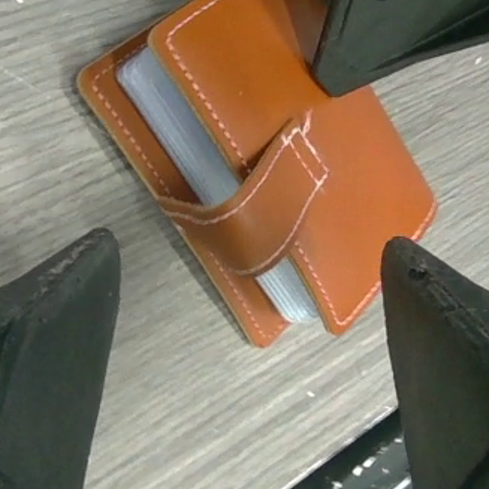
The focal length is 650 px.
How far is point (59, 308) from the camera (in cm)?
10.3
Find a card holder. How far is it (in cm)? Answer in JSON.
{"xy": [335, 196], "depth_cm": 18.7}
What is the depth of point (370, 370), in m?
0.232
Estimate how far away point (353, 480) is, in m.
0.228
